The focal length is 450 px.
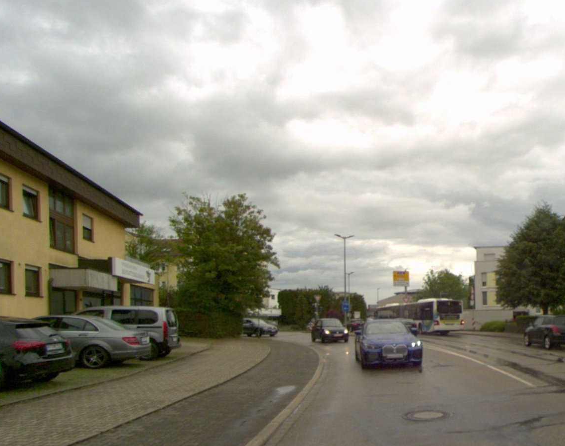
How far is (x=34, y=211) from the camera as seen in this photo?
20535 millimetres

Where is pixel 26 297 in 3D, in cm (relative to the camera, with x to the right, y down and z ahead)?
(-848, 290, 1923)

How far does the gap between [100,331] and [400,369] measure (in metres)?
8.39

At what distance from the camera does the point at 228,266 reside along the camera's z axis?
33023mm

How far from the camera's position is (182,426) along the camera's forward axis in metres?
7.32

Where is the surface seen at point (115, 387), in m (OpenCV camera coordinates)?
(-3.68, 3.87, 11.60)

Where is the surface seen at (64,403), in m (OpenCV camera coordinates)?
(-3.94, 3.48, 9.71)

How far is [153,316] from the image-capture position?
55.8 ft

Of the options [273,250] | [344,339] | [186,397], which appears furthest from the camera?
[273,250]

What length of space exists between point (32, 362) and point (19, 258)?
9505mm

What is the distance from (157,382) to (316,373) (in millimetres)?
4077

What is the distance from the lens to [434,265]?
164ft

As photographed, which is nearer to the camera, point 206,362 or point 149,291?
point 206,362

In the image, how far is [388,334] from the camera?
14.7 metres

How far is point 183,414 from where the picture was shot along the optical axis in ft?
27.1

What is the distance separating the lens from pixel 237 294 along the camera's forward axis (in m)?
34.4

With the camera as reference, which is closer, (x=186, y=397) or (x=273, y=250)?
(x=186, y=397)

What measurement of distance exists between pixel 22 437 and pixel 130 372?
7171mm

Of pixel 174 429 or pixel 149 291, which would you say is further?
pixel 149 291

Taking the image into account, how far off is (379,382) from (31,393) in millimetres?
7178

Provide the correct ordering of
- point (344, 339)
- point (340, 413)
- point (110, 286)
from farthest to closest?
point (344, 339) > point (110, 286) > point (340, 413)

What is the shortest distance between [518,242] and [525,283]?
3.24m

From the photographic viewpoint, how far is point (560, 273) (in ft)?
87.5
